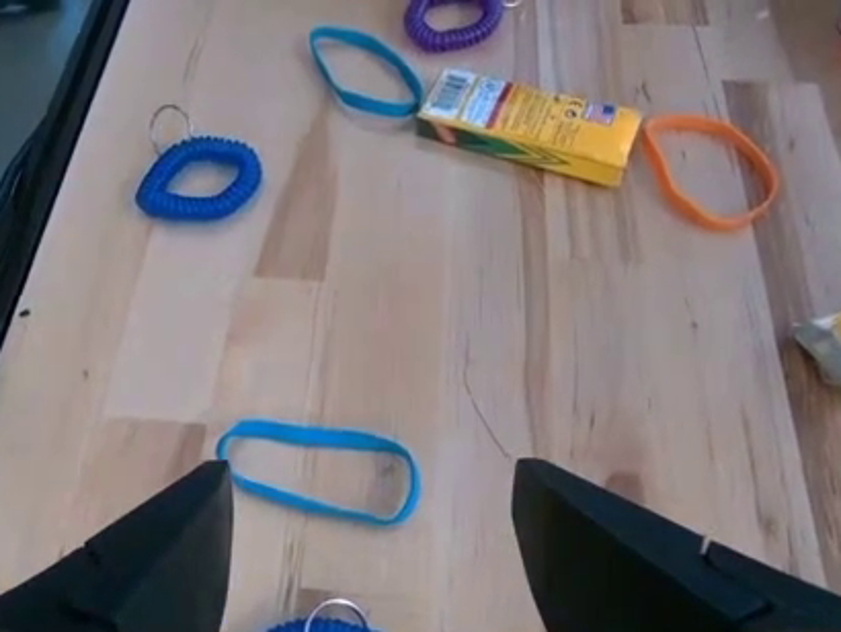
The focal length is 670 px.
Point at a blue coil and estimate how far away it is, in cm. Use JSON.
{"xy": [171, 206], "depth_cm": 30.0}
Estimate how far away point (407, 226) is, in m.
0.30
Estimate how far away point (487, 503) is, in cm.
24.0
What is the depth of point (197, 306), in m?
0.28
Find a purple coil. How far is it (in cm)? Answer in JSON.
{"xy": [435, 40], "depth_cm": 34.0}
